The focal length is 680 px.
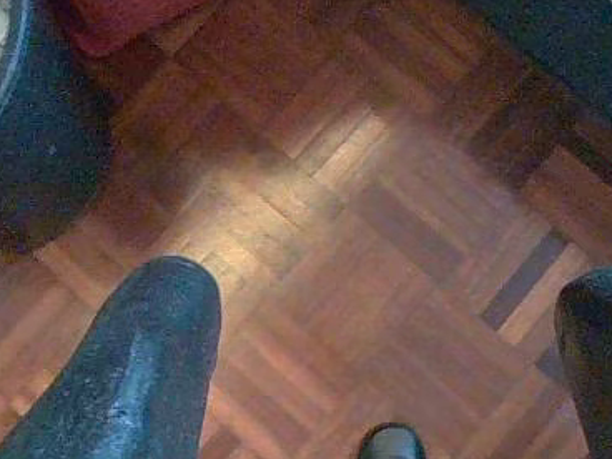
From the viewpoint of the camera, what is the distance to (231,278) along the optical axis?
0.682 meters

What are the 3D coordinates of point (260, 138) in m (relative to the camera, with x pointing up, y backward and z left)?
(0.093, -0.709, 0.048)

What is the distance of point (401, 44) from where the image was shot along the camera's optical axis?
723mm

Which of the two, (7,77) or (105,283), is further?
(105,283)

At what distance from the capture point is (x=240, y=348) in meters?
0.669

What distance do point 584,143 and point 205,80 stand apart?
40.4 centimetres

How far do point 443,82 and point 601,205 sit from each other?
20.9 cm

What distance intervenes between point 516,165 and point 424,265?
143 mm

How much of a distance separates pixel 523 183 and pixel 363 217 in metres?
0.170

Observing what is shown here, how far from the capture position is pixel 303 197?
0.696 meters

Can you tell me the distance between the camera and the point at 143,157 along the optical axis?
2.332ft

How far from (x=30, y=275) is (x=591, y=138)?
1.954 feet

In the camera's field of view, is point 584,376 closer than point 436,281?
Yes

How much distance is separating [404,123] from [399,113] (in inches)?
0.47

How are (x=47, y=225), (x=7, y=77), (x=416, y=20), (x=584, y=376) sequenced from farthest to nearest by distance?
1. (x=416, y=20)
2. (x=47, y=225)
3. (x=7, y=77)
4. (x=584, y=376)

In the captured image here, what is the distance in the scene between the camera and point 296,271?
68.1 cm

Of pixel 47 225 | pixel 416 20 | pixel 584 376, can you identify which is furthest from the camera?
pixel 416 20

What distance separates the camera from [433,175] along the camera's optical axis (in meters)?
0.695

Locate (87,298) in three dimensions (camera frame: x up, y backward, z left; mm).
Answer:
(-71, -686, 221)

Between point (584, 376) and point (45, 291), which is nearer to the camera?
point (584, 376)

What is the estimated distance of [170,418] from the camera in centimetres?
7.1

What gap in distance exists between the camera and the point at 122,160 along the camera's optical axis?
0.711 meters

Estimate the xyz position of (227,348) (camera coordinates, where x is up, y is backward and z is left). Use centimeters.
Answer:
(-12.0, -66.9, 7.9)
